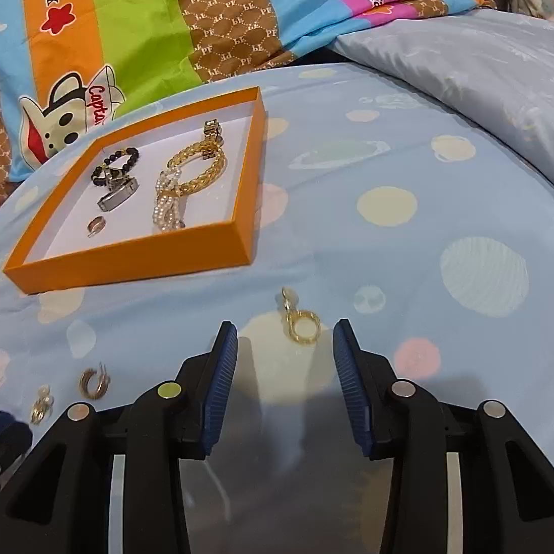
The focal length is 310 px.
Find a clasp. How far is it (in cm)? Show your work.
Location: (301, 321)
Edge pixels: (281, 304), (317, 341)
Size in pixels = √((317 - 281)² + (341 - 304)²) = 52 px
Physical size ≈ 2.4 cm
Distance from the camera = focal length · physical size / size in pixels = 310 · 2.4 / 52 = 14.3 cm
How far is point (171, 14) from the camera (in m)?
0.374
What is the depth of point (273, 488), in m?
0.094
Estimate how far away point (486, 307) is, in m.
0.121
